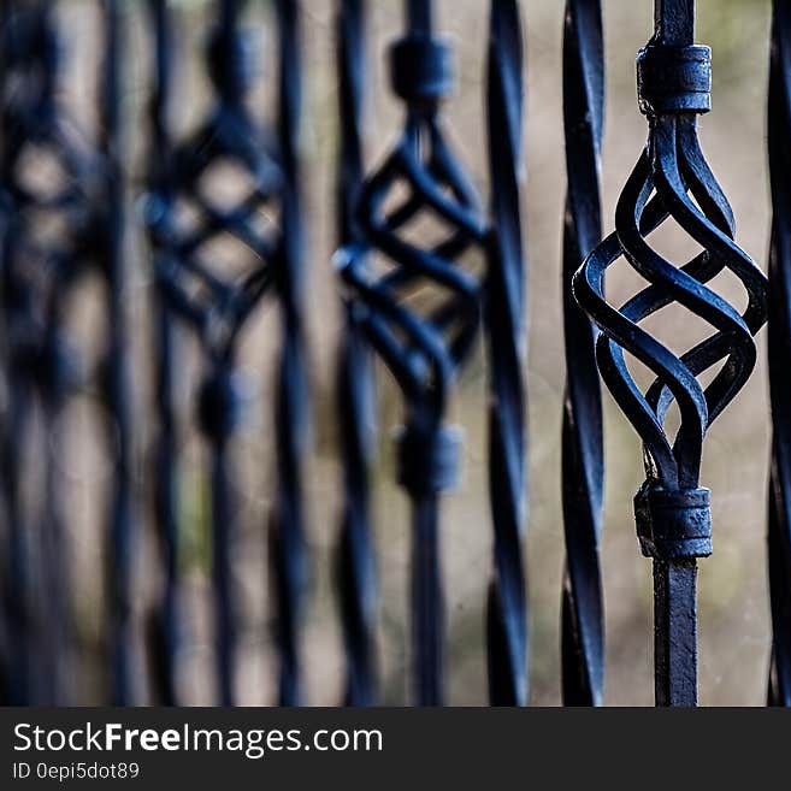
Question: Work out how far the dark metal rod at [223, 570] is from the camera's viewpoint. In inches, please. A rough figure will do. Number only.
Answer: 36

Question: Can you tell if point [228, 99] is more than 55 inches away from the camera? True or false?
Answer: False

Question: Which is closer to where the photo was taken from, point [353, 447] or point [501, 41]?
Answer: point [501, 41]

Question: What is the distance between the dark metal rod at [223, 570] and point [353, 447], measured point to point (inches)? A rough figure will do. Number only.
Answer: 5

